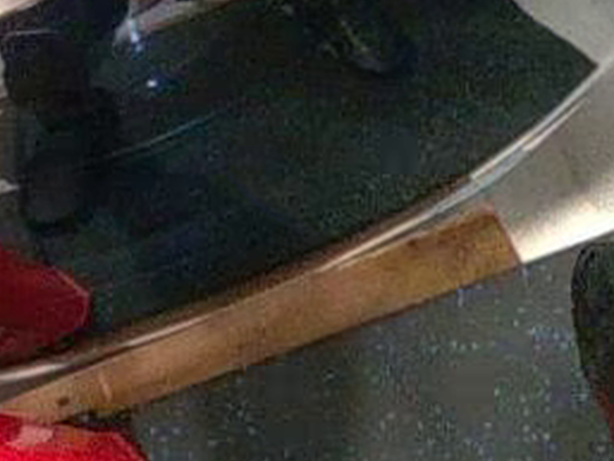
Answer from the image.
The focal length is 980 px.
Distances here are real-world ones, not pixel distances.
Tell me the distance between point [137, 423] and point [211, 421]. Just about 0.052 meters.
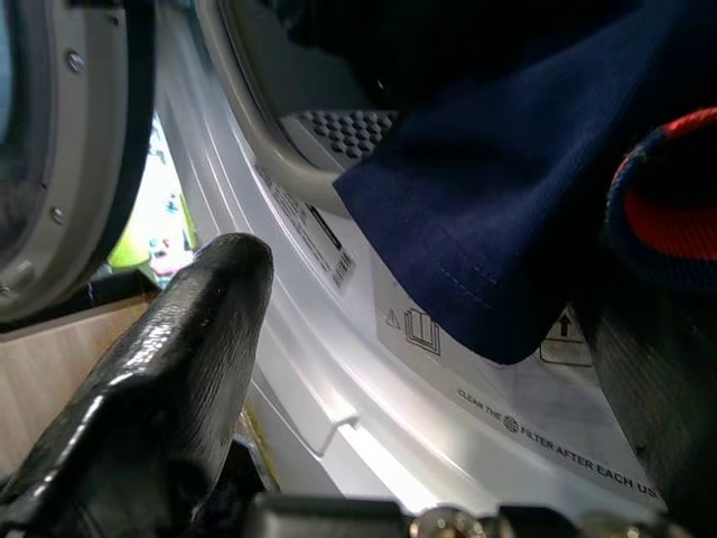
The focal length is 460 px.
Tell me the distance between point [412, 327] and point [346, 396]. Just about 0.063 meters.
